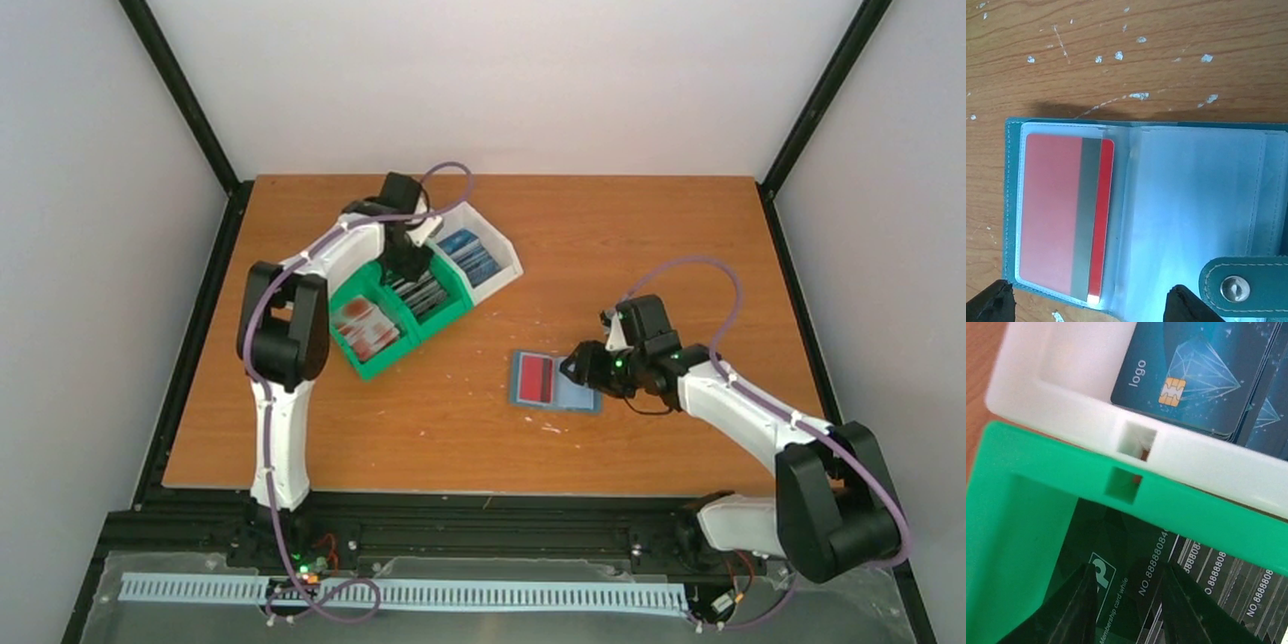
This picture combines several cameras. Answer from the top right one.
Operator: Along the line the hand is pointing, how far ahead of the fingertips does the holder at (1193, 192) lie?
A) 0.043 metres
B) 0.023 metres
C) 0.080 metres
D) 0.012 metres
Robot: A) 0.043 metres
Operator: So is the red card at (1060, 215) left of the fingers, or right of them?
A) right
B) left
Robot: B) left
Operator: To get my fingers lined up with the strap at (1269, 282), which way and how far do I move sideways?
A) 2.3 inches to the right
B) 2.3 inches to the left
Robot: A) 2.3 inches to the right
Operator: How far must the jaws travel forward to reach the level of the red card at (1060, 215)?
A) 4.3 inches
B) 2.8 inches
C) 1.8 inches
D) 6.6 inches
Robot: B) 2.8 inches
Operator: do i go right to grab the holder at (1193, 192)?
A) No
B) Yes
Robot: B) Yes
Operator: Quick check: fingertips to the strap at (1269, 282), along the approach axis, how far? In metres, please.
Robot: 0.009 metres
